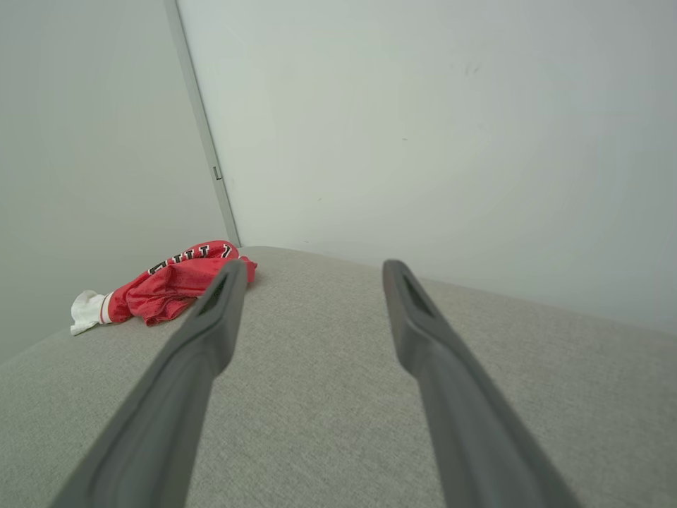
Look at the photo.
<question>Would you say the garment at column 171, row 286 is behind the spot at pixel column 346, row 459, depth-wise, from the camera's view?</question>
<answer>Yes.</answer>
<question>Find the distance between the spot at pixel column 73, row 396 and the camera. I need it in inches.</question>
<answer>12.6 inches.</answer>
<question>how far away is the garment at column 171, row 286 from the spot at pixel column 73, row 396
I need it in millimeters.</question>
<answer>155 millimeters.</answer>
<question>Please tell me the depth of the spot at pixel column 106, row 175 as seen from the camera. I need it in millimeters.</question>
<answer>707 millimeters.</answer>
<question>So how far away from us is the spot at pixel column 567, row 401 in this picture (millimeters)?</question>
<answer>262 millimeters.</answer>
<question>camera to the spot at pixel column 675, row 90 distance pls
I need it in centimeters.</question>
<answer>38.2 centimeters.</answer>
